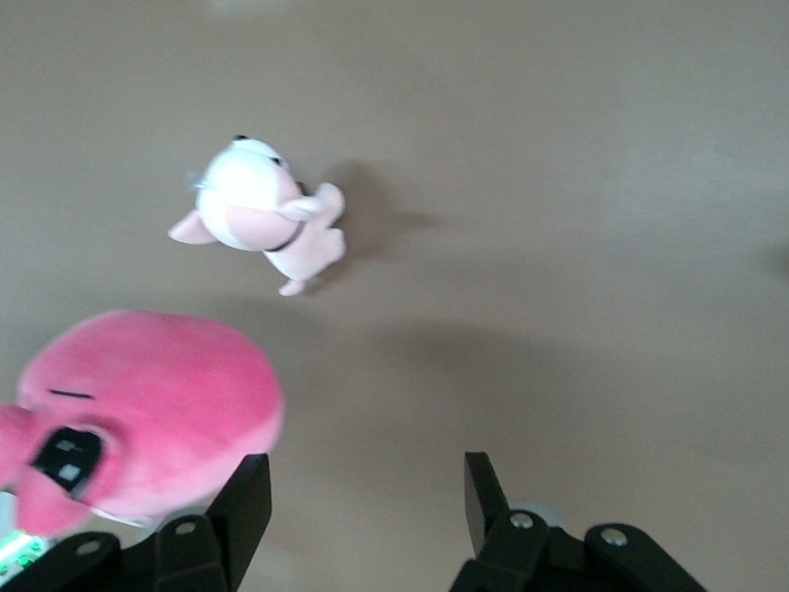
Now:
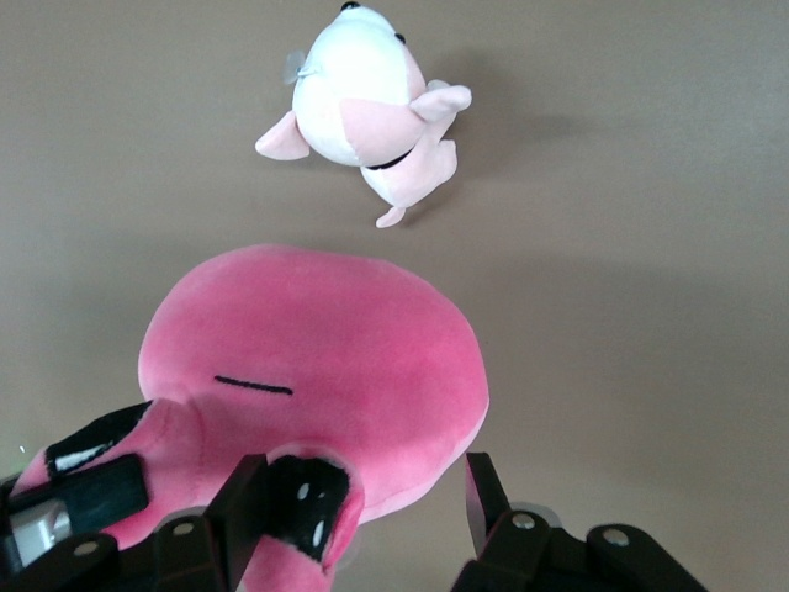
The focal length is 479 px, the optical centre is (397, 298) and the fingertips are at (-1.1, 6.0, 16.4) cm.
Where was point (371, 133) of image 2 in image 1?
[248, 229]
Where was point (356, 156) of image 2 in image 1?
[242, 244]
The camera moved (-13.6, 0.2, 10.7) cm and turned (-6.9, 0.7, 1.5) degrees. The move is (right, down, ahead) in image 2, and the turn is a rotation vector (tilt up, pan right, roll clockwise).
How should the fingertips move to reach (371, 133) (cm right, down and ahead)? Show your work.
Match in image 1: (248, 229)
Lens distortion: small
With the camera's turn undone = (248, 229) rotated by (6.9, -0.7, -1.5) degrees = (235, 173)
Shift in x = 235 − 371 = -136 px
Pixels from centre = 235 − 397 = -162 px
Depth = (focal length × move right − pixels from centre × move ahead) / shift = (479 × (-13.6) − (-162) × 10.7) / (-136) = (-6514.4 − (-1733.4)) / (-136) = -4781 / (-136) = 35.2 cm
Right of the camera = (x − centre x) × depth / focal length = (371 − 397) × 35.2 / 479 = -1.9 cm
Down from the camera = (y − centre y) × depth / focal length = (133 − 298) × 35.2 / 479 = -12.1 cm
Offset = (right, down, depth) − fingertips = (-1.9, -12.1, 35.2) − (-1.1, 6.0, 16.4) = (-0.8, -18.1, 18.8) cm
Between the fingers? no
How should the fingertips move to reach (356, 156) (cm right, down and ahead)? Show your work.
Match in image 1: (242, 244)
Lens distortion: small
With the camera's turn undone = (242, 244) rotated by (6.9, -0.7, -1.5) degrees = (230, 188)
Shift in x = 230 − 356 = -126 px
Pixels from centre = 230 − 397 = -167 px
Depth = (focal length × move right − pixels from centre × move ahead) / shift = (479 × (-13.6) − (-167) × 10.7) / (-126) = (-6514.4 − (-1786.9)) / (-126) = -4727.5 / (-126) = 37.5 cm
Right of the camera = (x − centre x) × depth / focal length = (356 − 397) × 37.5 / 479 = -3.2 cm
Down from the camera = (y − centre y) × depth / focal length = (156 − 298) × 37.5 / 479 = -11.1 cm
Offset = (right, down, depth) − fingertips = (-3.2, -11.1, 37.5) − (-1.1, 6.0, 16.4) = (-2.1, -17.1, 21.1) cm
Between the fingers? no
